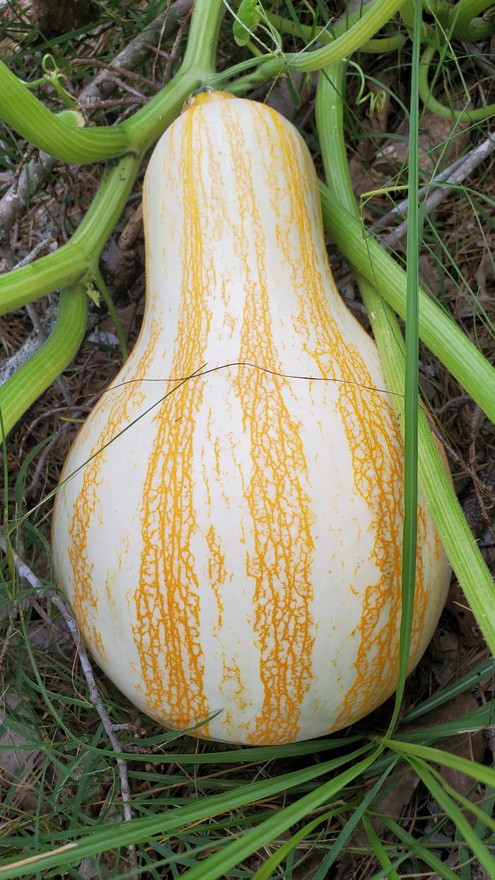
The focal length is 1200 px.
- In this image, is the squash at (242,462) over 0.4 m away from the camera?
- yes
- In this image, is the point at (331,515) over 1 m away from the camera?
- no
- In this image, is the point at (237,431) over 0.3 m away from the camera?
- yes
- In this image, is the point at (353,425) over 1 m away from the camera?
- no
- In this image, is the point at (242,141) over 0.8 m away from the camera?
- no
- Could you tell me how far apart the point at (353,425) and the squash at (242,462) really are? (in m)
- 0.056 m
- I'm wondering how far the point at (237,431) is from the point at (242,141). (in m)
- 0.143 m
